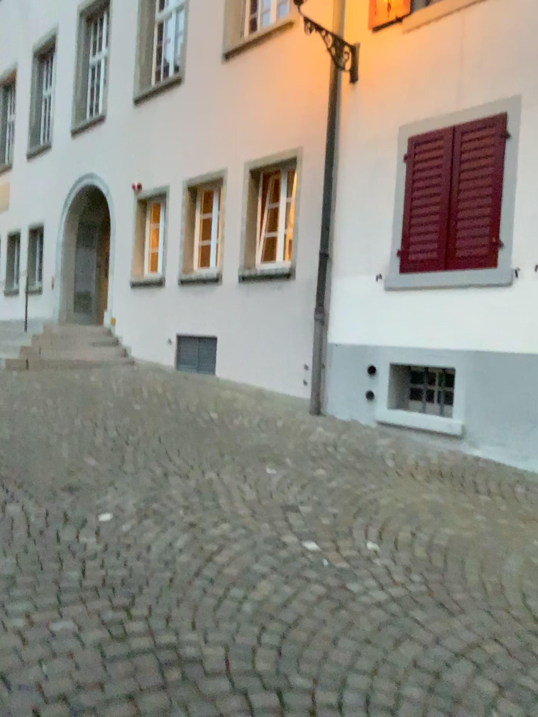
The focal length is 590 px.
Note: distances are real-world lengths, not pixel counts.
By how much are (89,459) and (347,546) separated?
2.39 meters

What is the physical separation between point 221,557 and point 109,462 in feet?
6.46

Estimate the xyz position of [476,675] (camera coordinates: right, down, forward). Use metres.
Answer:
(0.80, 1.24, 2.27)

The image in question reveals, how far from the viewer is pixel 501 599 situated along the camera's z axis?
9.48 feet

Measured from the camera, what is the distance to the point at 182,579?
2852mm

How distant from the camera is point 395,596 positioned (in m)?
2.85

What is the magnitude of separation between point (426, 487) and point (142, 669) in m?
3.06

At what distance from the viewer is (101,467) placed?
4.64 meters

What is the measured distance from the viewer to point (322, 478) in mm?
4715

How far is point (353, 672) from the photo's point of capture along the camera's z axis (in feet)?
7.29

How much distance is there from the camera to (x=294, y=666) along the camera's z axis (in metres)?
2.22

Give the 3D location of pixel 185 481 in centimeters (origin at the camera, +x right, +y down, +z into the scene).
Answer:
(-62, 98, 443)

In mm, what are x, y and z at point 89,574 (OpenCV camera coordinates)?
(-849, 1065, 2830)

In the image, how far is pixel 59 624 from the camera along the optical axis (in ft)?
7.75

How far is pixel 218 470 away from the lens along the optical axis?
4738 mm

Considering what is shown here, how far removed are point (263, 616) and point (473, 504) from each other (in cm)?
230
